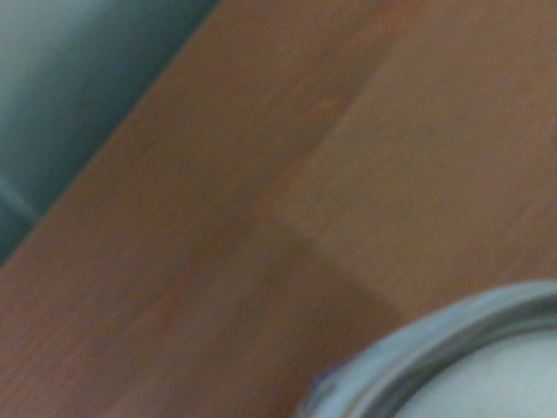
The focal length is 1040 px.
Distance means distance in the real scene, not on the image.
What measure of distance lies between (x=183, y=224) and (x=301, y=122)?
4.9 centimetres

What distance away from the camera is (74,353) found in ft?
1.02

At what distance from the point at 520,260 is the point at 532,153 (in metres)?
0.03

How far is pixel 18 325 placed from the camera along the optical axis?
314mm

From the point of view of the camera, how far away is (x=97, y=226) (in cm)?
32.1

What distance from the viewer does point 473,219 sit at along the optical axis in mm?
323

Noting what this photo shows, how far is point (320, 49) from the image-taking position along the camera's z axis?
1.098 feet

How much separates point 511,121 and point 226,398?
123mm

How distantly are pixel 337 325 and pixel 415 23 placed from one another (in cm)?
10.1

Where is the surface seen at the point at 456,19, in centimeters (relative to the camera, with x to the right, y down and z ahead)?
(5.7, -6.1, 33.8)

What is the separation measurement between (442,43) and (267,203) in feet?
0.25

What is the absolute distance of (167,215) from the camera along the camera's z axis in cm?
32.2

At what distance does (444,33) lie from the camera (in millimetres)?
337

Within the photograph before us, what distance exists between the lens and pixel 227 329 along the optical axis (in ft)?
1.03

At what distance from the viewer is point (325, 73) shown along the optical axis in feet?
1.09

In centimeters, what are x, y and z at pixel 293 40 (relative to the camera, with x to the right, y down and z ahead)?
(0.5, -5.5, 33.5)

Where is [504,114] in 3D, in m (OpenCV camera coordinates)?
(0.071, -0.030, 0.331)

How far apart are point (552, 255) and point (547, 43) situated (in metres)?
0.07
